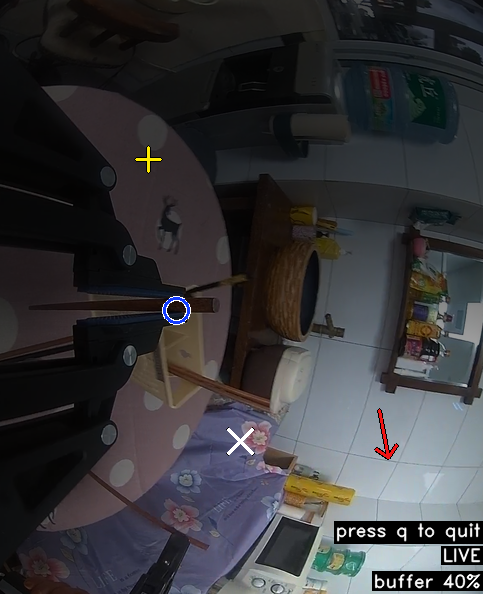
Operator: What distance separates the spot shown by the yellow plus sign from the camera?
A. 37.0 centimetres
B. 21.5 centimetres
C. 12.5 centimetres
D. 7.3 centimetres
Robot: A
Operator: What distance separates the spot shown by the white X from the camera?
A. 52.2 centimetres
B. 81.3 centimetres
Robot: B
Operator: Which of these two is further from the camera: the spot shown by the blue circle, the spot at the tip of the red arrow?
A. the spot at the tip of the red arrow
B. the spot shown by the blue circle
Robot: A
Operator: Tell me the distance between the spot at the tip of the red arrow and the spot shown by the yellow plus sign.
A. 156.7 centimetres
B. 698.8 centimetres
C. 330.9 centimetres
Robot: A
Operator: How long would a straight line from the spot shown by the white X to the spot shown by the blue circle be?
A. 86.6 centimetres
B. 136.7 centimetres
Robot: A
